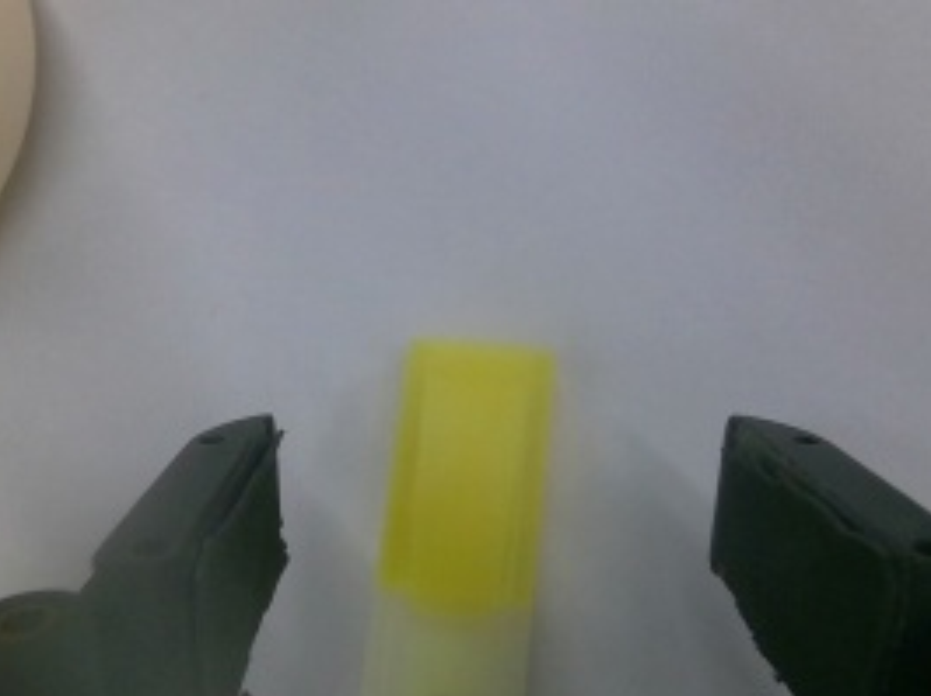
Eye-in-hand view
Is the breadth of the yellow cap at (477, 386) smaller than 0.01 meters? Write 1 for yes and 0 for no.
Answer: 0
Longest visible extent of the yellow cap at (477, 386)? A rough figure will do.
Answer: 4 centimeters
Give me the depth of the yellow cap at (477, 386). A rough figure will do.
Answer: 12 centimeters
